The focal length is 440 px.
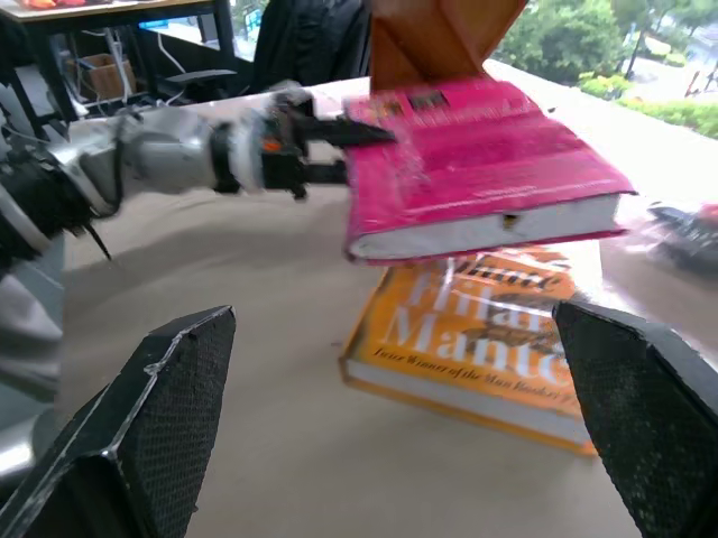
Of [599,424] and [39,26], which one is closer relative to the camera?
[599,424]

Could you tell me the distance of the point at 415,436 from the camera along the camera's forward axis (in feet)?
0.808

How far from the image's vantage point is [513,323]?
27.8cm

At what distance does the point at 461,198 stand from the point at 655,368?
0.623ft

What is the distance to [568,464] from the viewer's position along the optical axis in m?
0.228

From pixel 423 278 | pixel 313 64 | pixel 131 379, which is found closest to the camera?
pixel 131 379

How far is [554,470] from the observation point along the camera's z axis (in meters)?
0.226

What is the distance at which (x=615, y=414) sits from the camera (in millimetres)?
78

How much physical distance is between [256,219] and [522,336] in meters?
0.265

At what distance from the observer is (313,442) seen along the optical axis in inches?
9.76

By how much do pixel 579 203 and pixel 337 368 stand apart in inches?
6.75

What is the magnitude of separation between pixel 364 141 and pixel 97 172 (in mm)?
204

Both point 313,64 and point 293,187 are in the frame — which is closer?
point 293,187

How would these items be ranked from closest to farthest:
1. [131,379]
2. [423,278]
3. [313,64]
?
[131,379] → [423,278] → [313,64]

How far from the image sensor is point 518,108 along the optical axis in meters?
0.331

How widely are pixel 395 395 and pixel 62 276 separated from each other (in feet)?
1.023

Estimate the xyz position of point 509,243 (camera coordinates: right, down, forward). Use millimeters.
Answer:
(90, -14, 250)

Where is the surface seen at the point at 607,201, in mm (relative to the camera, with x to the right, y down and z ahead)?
(131, -35, 224)

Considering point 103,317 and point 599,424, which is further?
point 103,317

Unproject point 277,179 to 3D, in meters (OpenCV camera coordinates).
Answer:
(-0.058, -0.070, 0.344)

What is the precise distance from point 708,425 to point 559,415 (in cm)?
19.5

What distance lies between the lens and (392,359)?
264 millimetres

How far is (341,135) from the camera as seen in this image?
1.078ft
